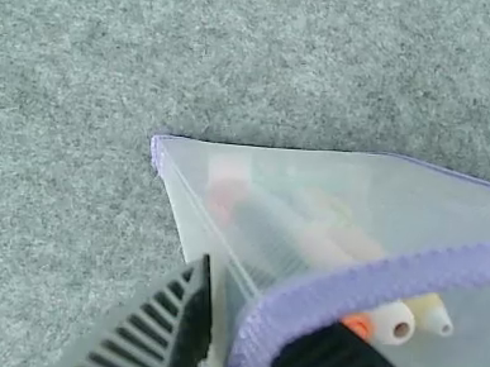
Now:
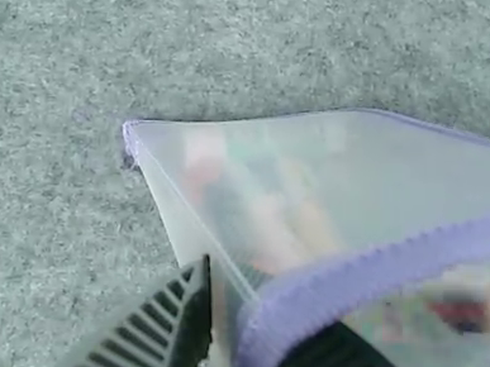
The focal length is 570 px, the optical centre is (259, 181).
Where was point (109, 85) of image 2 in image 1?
[186, 108]
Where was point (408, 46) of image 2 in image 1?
[475, 100]
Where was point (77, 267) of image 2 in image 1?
[135, 282]
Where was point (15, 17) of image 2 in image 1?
[105, 34]
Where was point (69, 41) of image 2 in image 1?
[152, 62]
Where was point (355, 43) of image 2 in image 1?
[424, 93]
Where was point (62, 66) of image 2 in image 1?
[143, 85]
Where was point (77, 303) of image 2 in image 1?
hidden
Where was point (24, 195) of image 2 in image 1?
[93, 206]
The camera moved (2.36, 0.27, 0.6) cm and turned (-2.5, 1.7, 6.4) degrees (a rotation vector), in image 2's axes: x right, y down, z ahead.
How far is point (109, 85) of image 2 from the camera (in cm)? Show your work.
Same point in image 1: (186, 108)
Lens distortion: small
With the camera's turn undone = (186, 108) rotated by (2.5, -1.7, -6.4) degrees = (159, 92)
Disparity in x = 159 - 109 = 50 px
Pixels from centre = 159 - 259 = -100 px
Depth = (focal length × move right - pixels from centre × move ahead) / disparity = (570 × 2.36 - (-100) × 0.6) / 50 = (1345.2 - (-60)) / 50 = 1405.2 / 50 = 28.1 cm
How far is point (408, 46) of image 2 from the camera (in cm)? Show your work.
Same point in image 1: (475, 100)
Lens distortion: small
With the camera's turn undone = (475, 100) rotated by (2.5, -1.7, -6.4) degrees = (446, 53)
Disparity in x = 446 - 408 = 38 px
Pixels from centre = 446 - 259 = 187 px
Depth = (focal length × move right - pixels from centre × move ahead) / disparity = (570 × 2.36 - 187 × 0.6) / 38 = (1345.2 - 112.2) / 38 = 1233 / 38 = 32.4 cm
